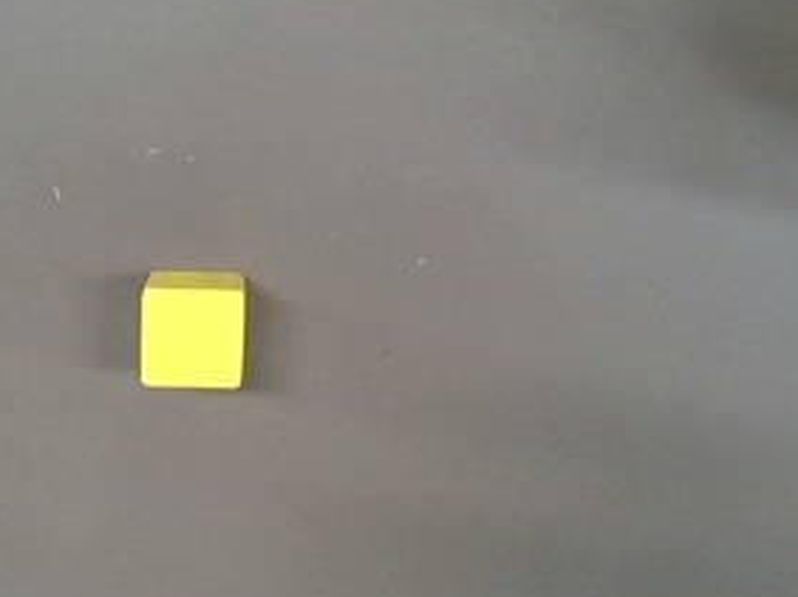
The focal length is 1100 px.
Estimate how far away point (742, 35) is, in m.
0.554
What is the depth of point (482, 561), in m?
0.604
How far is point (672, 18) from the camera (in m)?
0.553
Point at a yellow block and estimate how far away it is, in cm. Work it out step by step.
Pixel: (193, 312)
Edge pixels: (142, 331), (244, 331)
Size in the image = 244 - 142 = 102 px
Actual size ≈ 4.9 cm
Distance from the camera = focal length × actual size / size in the image = 1100 × 4.9 / 102 = 52.8 cm
